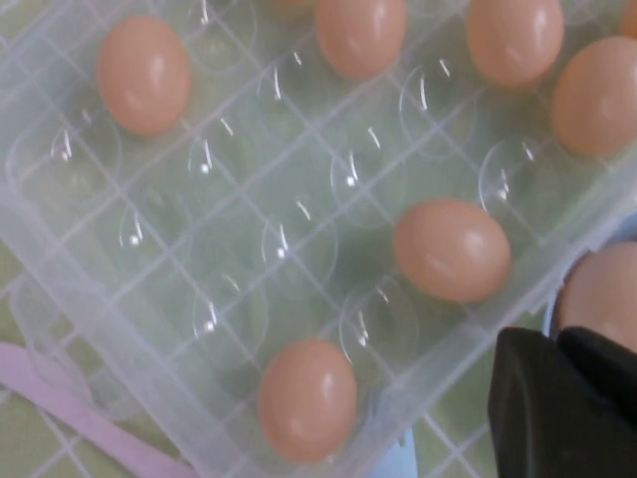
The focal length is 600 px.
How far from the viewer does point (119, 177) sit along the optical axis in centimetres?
32.6

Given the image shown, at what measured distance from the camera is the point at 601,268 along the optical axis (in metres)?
0.24

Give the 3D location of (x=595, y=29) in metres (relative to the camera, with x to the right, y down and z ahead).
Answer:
(0.139, -0.109, 0.310)

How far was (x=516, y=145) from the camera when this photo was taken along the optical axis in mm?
305

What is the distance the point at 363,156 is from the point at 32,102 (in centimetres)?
18.7

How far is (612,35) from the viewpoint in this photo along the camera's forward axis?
0.31 metres

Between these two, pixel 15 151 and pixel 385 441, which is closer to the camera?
pixel 385 441

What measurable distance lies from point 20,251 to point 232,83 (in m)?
0.15

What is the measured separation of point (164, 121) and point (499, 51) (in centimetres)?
16.5

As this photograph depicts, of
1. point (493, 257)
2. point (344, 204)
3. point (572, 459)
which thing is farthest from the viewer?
point (344, 204)

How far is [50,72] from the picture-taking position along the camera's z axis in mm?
341

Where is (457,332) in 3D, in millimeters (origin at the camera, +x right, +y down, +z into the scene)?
(66, 42, 295)

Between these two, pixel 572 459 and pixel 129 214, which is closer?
pixel 572 459

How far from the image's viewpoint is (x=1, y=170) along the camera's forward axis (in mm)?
337

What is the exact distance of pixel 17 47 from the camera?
34.6 centimetres

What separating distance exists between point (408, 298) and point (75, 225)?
181 mm

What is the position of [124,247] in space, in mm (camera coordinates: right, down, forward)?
(-103, 1, 320)

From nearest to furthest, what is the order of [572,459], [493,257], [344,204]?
[572,459] → [493,257] → [344,204]

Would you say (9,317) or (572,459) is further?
(9,317)

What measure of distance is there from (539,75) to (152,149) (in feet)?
0.65

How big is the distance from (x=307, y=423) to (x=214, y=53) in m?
0.20

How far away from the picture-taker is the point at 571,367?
0.10 meters

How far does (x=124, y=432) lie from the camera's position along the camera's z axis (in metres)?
0.30
